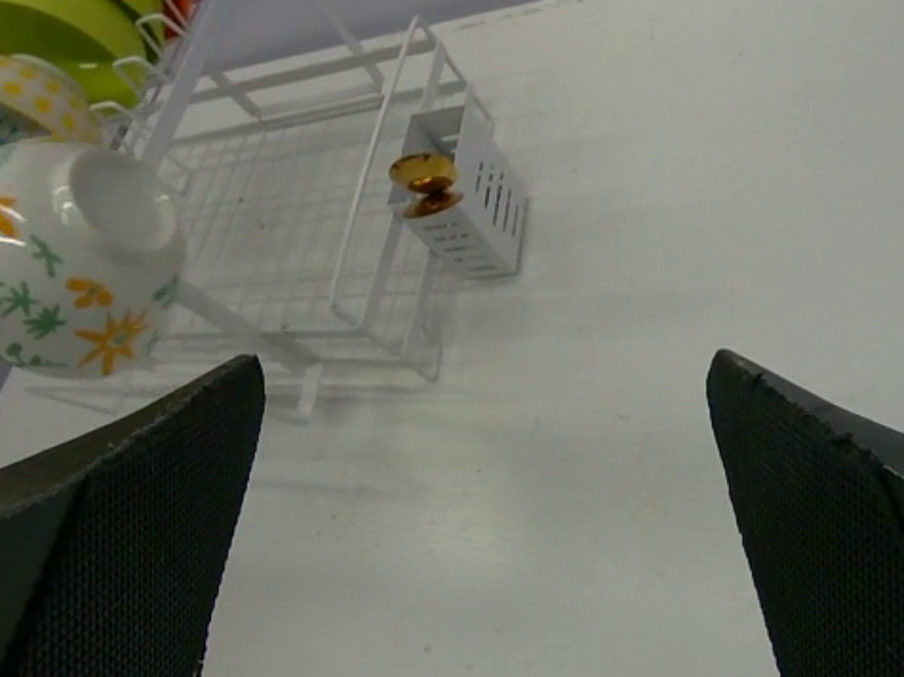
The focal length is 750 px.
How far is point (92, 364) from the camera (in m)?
0.322
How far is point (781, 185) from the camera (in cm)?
53.1
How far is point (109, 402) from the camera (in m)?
0.724
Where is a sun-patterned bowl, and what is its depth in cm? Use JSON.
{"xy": [61, 231], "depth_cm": 29.6}
